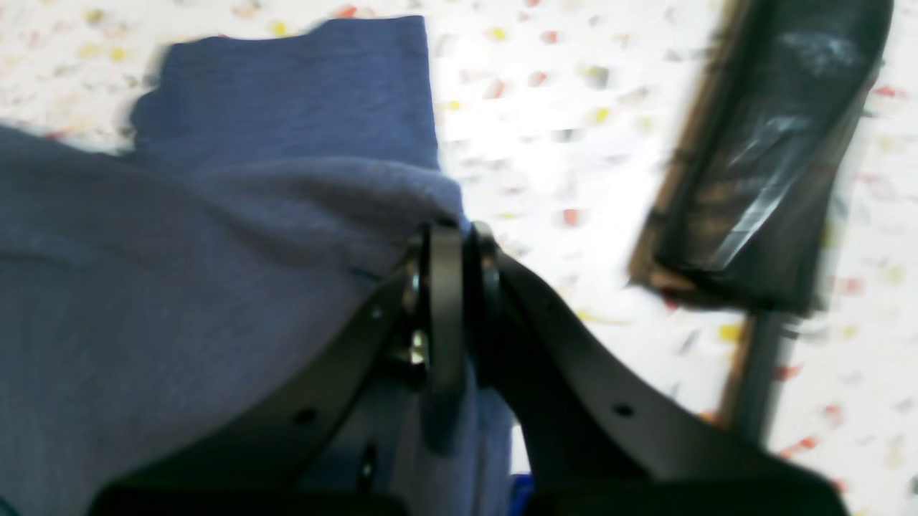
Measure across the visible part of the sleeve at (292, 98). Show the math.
True size ≈ 15.6 cm
Endpoints: (136, 106), (430, 92)
Apparent size = √((430 − 136)² + (106 − 92)²) = 294 px
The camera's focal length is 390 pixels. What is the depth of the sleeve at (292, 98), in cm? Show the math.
Depth = focal length × true size ÷ apparent size = 390 × 15.6 ÷ 294 = 20.7 cm
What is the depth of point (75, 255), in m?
0.190
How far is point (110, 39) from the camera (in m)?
0.231
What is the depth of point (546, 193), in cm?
21.9
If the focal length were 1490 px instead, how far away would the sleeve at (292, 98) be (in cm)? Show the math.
Depth = focal length × true size ÷ apparent size = 1490 × 15.6 ÷ 294 = 79.1 cm
